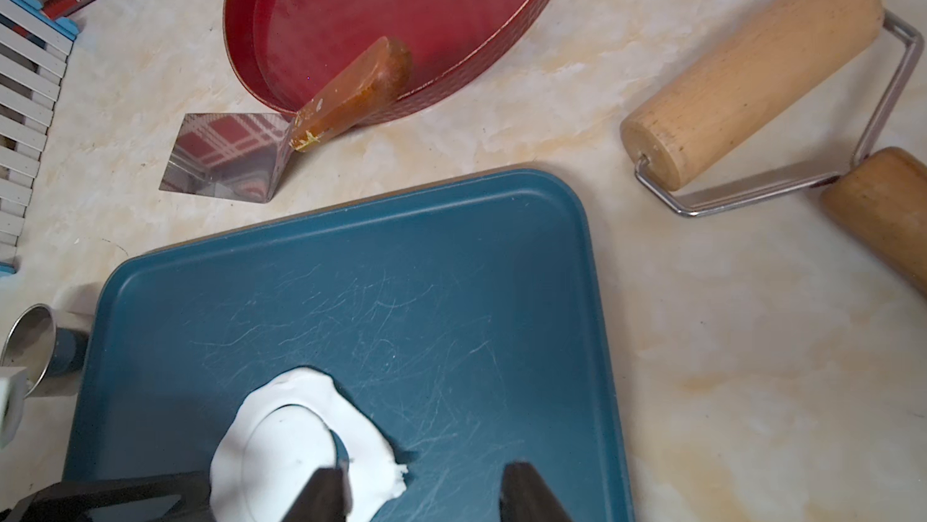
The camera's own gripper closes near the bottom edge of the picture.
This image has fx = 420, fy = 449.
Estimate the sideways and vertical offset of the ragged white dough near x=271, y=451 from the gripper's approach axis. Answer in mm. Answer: Left 86 millimeters, down 112 millimeters
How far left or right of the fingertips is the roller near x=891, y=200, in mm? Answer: Right 168 millimeters
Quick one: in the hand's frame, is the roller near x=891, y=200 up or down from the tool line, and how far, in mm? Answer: Up 40 millimeters
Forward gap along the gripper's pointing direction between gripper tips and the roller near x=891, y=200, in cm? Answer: Around 8.0 centimeters
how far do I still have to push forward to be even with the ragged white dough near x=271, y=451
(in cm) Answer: Around 10.6 centimeters
